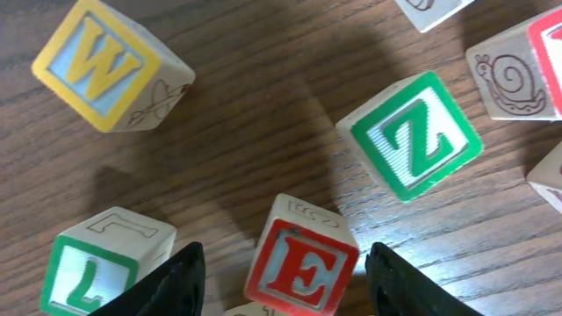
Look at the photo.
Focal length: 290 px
To push the block at (104, 64) away from the gripper, which side of it should your hand go on, right or left, as seen from the camera? right
Moving the block at (104, 64) away from the photo's centre by pushing: which side is the pusher on, left or right? right
